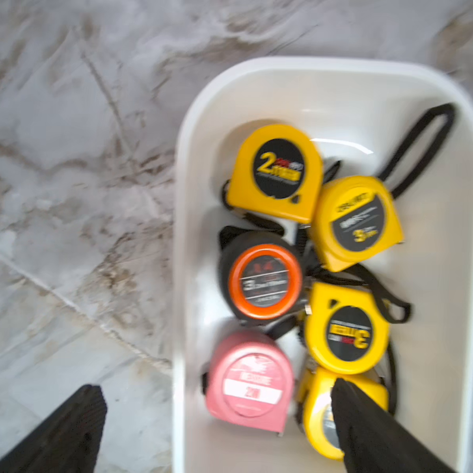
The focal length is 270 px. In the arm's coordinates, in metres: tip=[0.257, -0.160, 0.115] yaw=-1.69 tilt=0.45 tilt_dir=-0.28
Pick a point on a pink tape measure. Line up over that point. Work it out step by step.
Pink tape measure: pixel (247, 381)
Where the gripper would land: (208, 313)
Offset right in the image: about 0.026 m
Offset up in the image: about -0.037 m
Image right, in the arm's axes = (cos(yaw), sin(yaw)) = (cos(-1.69), sin(-1.69)) = (-0.119, -0.993)
Image up, in the arm's axes = (-sin(yaw), cos(yaw)) = (0.993, -0.119)
Move = offset right * image right + offset up * image up = 0.026 * (-0.119, -0.993) + (-0.037) * (0.993, -0.119) = (-0.040, -0.021) m
Goal = tip + move = (0.257, -0.160) + (-0.040, -0.021) = (0.217, -0.181) m
Length of the move = sqrt((-0.040)^2 + (-0.021)^2) = 0.045 m
Lined up already (within 0.02 m)? 0.045 >= 0.02, so no
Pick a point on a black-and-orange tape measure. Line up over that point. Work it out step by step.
Black-and-orange tape measure: pixel (265, 280)
Where the gripper would land: (208, 313)
Offset right in the image: about 0.034 m
Offset up in the image: about 0.028 m
Image right, in the arm's axes = (cos(yaw), sin(yaw)) = (cos(-1.69), sin(-1.69)) = (-0.119, -0.993)
Image up, in the arm's axes = (-sin(yaw), cos(yaw)) = (0.993, -0.119)
Move = offset right * image right + offset up * image up = 0.034 * (-0.119, -0.993) + 0.028 * (0.993, -0.119) = (0.024, -0.037) m
Goal = tip + move = (0.257, -0.160) + (0.024, -0.037) = (0.281, -0.197) m
Length of the move = sqrt(0.024^2 + (-0.037)^2) = 0.044 m
Lined up already (within 0.02 m)? 0.044 >= 0.02, so no
